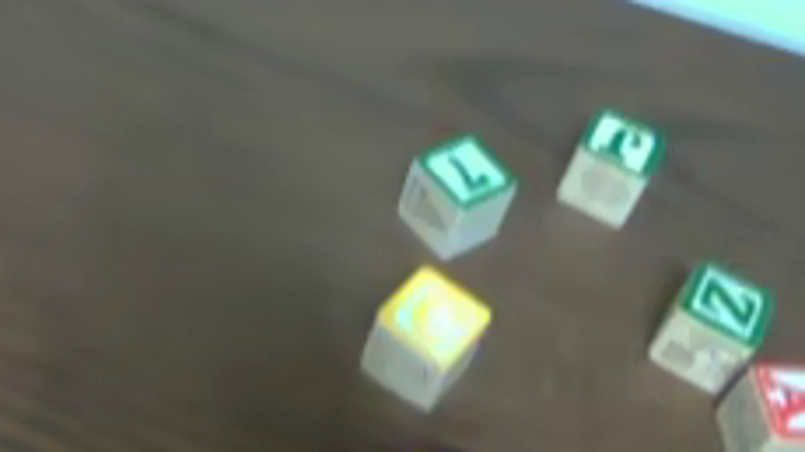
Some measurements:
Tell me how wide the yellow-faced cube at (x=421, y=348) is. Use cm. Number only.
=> 3
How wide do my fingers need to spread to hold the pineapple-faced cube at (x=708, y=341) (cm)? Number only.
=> 3
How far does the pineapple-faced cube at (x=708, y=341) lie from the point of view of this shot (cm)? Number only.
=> 40
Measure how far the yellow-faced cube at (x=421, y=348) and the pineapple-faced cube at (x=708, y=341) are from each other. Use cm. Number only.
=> 11
